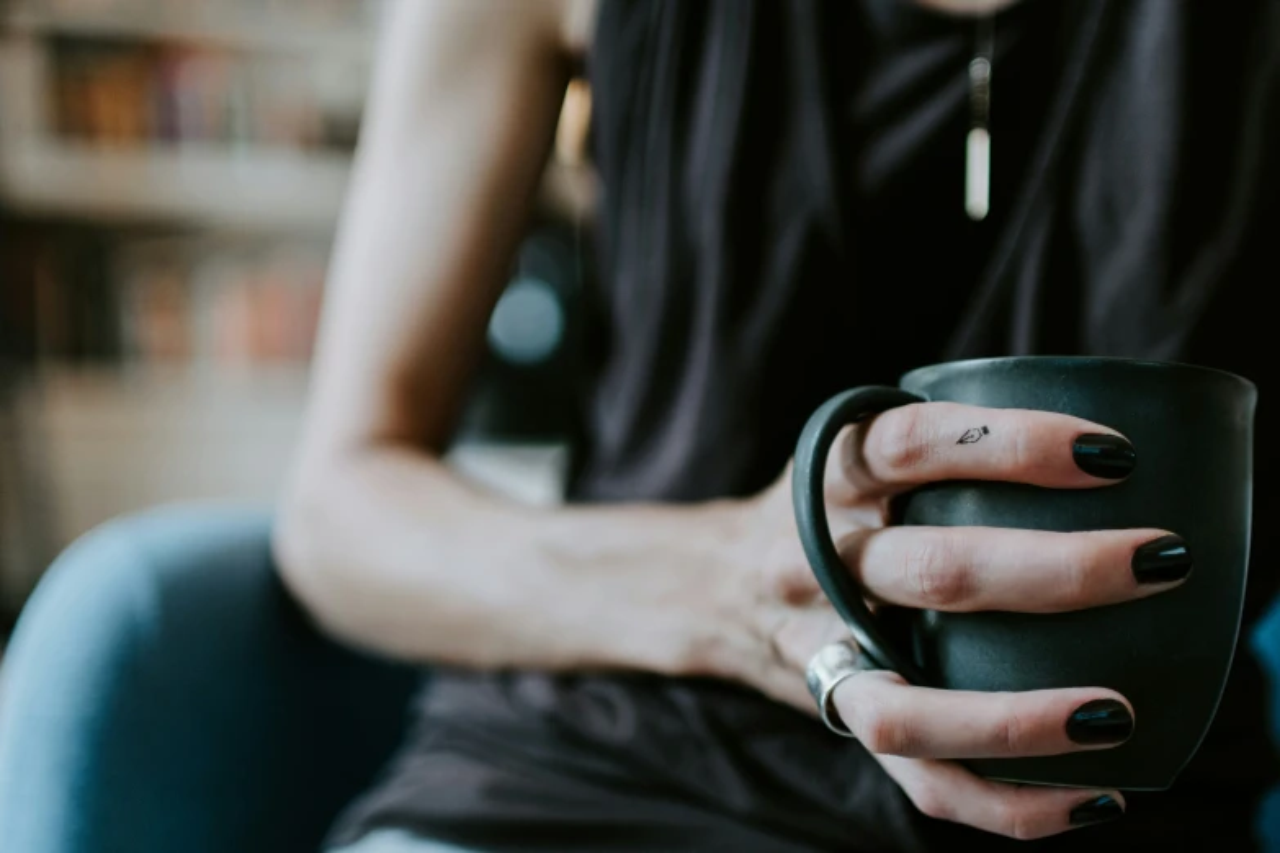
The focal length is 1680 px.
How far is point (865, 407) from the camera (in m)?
0.397
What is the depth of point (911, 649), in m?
0.413
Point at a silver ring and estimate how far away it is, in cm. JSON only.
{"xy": [832, 677], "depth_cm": 41.1}
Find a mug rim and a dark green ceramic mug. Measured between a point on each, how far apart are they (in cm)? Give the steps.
Mug rim: pixel (1076, 361), depth ≈ 38.3 cm
Dark green ceramic mug: pixel (1084, 641), depth ≈ 38.9 cm
Offset in the image plane ≈ 6.4 cm
Depth offset = 38.9 - 38.3 = 0.6 cm
Total distance = sqrt(offset in the image plane^2 + depth offset^2) = sqrt(6.4^2 + 0.6^2) = 6.4 cm
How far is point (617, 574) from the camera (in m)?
0.532
